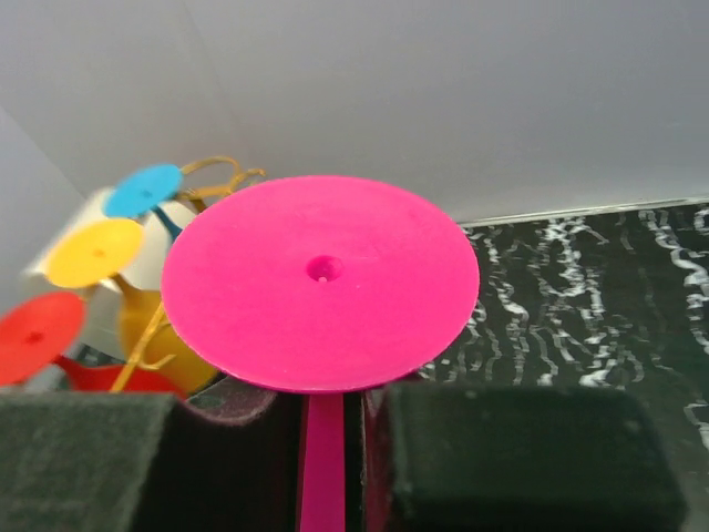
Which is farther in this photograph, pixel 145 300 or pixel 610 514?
pixel 145 300

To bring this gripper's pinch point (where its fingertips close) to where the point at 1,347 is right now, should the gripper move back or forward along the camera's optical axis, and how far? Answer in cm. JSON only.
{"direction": "forward", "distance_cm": 12.9}

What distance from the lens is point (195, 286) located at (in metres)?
0.097

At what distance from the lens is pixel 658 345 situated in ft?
1.619

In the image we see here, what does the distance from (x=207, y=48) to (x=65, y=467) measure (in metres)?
0.709

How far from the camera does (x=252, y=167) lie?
76.4 cm

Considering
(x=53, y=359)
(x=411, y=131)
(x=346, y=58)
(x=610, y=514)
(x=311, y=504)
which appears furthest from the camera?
(x=411, y=131)

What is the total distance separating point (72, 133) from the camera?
77.5 centimetres

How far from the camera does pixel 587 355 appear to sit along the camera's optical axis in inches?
20.16

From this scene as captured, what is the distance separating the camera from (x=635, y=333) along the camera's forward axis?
512 millimetres

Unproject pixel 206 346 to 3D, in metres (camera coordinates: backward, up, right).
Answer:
(-0.085, -0.015, -0.029)

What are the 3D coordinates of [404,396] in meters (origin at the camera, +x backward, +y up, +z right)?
(-0.033, -0.010, 0.004)

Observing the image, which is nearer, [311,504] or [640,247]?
[311,504]

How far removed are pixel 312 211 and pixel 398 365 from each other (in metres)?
0.053

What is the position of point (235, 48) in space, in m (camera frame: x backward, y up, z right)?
(-0.618, 0.317, -0.171)

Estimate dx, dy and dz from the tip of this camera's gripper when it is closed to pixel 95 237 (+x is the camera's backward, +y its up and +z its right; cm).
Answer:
(-19.6, 4.3, -19.9)

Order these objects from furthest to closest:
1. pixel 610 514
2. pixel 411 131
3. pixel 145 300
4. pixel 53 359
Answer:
pixel 411 131, pixel 145 300, pixel 53 359, pixel 610 514

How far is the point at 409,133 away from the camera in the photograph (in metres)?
0.661

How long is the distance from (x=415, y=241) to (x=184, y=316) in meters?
0.058

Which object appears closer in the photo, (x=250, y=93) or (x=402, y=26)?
(x=402, y=26)

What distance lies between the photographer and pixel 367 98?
634 mm

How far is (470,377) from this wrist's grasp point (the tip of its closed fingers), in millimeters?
433

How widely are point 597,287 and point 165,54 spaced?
696 millimetres

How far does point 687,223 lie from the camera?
0.594m

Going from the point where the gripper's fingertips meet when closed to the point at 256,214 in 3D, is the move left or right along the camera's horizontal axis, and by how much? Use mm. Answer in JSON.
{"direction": "left", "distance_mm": 18}

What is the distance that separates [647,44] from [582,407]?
25.56 inches

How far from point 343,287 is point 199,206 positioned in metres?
0.317
